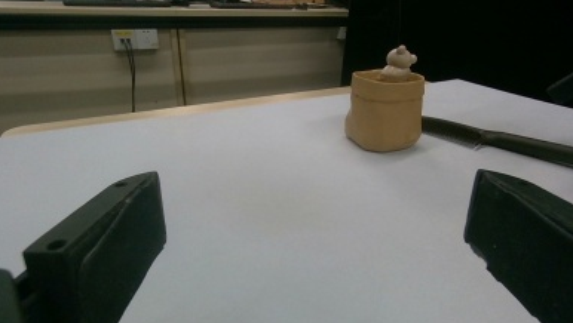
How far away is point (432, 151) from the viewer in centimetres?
36.8

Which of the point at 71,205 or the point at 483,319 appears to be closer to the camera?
the point at 483,319

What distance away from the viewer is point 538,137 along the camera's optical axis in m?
0.421

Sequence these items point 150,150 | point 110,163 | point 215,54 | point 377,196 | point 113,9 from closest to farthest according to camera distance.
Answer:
point 377,196 < point 110,163 < point 150,150 < point 113,9 < point 215,54

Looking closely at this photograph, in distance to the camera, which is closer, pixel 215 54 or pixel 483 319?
pixel 483 319

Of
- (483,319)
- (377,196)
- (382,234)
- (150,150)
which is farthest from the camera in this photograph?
(150,150)

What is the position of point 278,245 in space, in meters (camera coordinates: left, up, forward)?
(0.006, -0.058, 0.223)

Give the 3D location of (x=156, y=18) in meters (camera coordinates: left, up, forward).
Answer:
(0.522, 0.575, 1.285)

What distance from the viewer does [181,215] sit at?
0.247 m

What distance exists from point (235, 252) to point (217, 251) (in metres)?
0.012

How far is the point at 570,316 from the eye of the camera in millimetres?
63

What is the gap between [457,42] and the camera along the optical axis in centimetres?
109.8

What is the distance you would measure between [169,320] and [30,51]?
1409 mm

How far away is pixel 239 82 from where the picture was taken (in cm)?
160.3

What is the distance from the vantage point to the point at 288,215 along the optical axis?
252mm

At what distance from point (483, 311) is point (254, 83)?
5.120 feet

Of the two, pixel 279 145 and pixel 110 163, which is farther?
pixel 279 145

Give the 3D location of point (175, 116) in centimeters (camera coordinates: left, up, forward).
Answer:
(14.6, 6.0, 42.3)

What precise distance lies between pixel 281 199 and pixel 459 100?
433 millimetres

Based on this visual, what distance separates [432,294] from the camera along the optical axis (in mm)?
192

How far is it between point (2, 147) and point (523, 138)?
0.572 meters

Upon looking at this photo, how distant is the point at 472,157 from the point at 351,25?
1238 mm

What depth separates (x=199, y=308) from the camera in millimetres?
176
